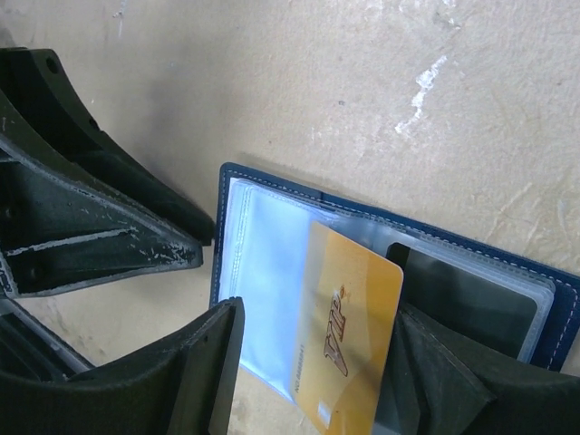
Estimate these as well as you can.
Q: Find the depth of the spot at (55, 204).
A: 177 mm
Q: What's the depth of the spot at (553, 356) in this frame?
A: 120 mm
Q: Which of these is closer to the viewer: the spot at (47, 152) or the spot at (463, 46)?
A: The spot at (463, 46)
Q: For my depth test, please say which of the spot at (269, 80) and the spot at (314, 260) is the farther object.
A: The spot at (269, 80)
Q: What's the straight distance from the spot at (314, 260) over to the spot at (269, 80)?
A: 88 mm
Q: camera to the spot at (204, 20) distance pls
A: 208 mm
